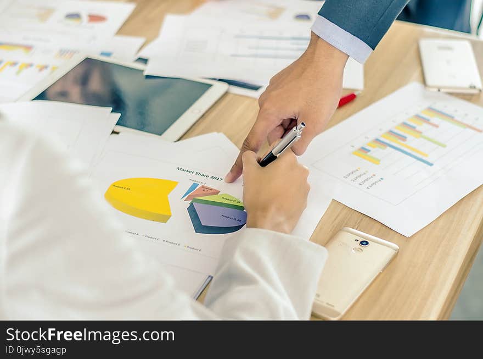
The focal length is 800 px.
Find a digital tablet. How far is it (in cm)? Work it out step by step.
Pixel: (131, 94)
Endpoints: (42, 81), (208, 108)
Size in the image = sqrt((208 - 42)^2 + (108 - 81)^2) = 168 px
Real size ≈ 22.5 cm
Distance = focal length * real size / size in the image = 800 * 22.5 / 168 = 107.1 cm
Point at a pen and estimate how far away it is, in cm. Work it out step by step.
Pixel: (283, 144)
Endpoints: (261, 166), (304, 124)
Size in the image = sqrt((304 - 261)^2 + (166 - 124)^2) = 60 px
Real size ≈ 6.7 cm
Distance = focal length * real size / size in the image = 800 * 6.7 / 60 = 89.3 cm
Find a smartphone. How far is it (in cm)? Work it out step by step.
Pixel: (349, 271)
Endpoints: (318, 316), (374, 237)
Size in the image = sqrt((374 - 318)^2 + (316 - 237)^2) = 97 px
Real size ≈ 9.9 cm
Distance = focal length * real size / size in the image = 800 * 9.9 / 97 = 81.6 cm
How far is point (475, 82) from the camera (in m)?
1.080
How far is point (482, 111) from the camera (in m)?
1.030
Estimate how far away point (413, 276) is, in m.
0.828
